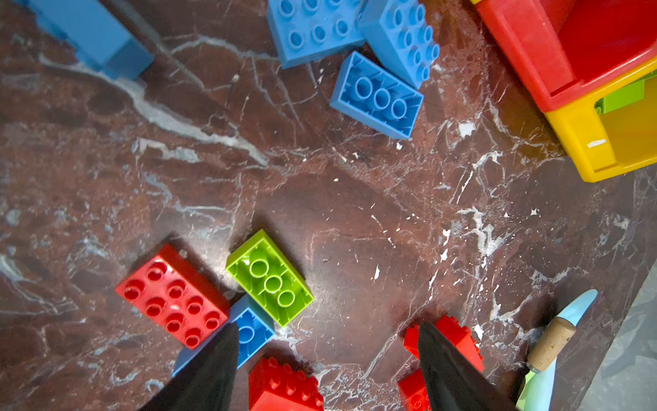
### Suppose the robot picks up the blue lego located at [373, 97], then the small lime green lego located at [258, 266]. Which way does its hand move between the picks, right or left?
Left.

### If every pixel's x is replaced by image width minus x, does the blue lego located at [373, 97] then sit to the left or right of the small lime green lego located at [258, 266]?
Left.

